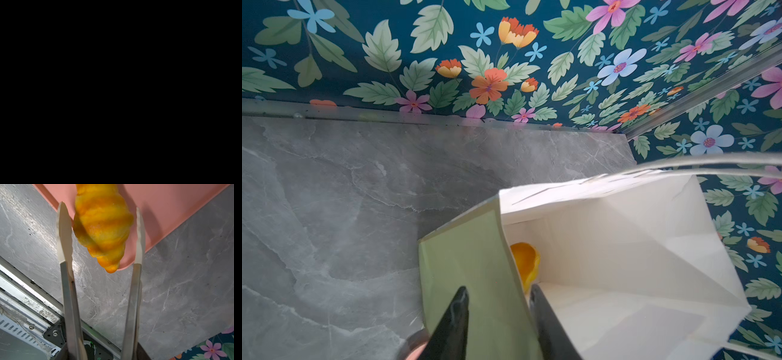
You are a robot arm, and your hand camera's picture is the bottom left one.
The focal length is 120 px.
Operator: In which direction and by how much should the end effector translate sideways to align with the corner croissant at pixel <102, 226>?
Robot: Maybe 0.4cm right.
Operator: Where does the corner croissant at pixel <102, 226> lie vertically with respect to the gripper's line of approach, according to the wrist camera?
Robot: 7.2cm up.
